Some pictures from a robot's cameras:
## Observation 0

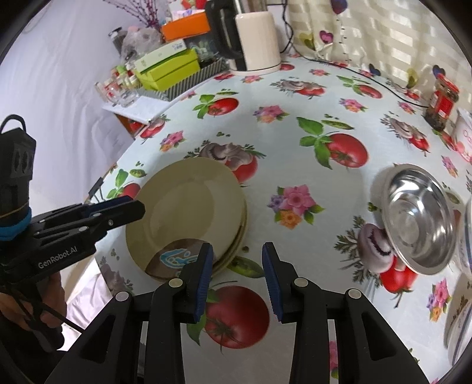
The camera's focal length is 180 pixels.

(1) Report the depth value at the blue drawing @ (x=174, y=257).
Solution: approximately 16.8 cm
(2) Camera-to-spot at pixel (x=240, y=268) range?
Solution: approximately 17.6 cm
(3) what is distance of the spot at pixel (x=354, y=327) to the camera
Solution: approximately 4.6 cm
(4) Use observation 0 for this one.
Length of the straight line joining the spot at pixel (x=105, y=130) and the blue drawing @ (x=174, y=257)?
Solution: approximately 107.3 cm
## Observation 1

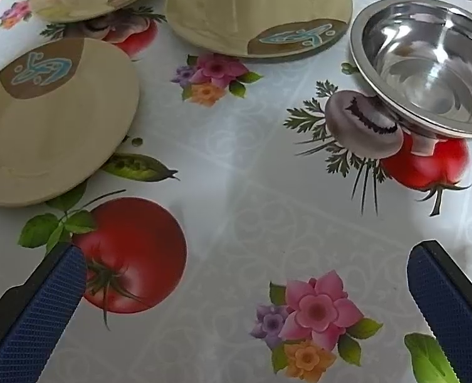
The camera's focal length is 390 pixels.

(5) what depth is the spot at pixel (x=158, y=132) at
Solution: approximately 23.7 cm
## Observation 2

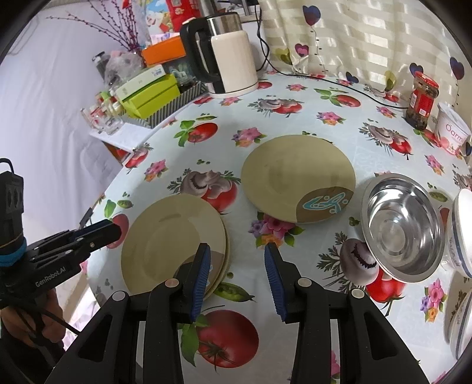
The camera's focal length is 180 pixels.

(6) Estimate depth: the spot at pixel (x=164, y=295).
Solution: approximately 6.6 cm
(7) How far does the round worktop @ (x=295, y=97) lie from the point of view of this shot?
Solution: approximately 35.7 cm
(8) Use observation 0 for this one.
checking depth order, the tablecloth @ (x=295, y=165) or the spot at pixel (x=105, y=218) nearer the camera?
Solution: the spot at pixel (x=105, y=218)
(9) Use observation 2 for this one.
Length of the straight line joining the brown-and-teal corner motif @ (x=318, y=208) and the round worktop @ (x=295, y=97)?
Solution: approximately 30.8 cm
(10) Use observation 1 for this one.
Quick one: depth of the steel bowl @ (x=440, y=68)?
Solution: approximately 24.2 cm
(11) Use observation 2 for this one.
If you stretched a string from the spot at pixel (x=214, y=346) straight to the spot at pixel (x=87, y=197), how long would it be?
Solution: approximately 116.5 cm
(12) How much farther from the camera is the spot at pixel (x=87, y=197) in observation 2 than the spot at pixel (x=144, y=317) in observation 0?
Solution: 79.4 cm
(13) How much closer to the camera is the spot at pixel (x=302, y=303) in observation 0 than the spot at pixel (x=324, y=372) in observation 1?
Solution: 10.0 cm
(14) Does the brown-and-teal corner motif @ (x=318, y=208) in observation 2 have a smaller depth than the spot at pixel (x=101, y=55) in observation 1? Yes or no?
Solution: yes
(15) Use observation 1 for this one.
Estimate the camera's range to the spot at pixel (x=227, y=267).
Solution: approximately 19.5 cm
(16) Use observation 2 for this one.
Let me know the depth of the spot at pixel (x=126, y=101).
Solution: approximately 38.9 cm
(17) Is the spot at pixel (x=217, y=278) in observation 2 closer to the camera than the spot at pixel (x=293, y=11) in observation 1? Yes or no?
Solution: yes
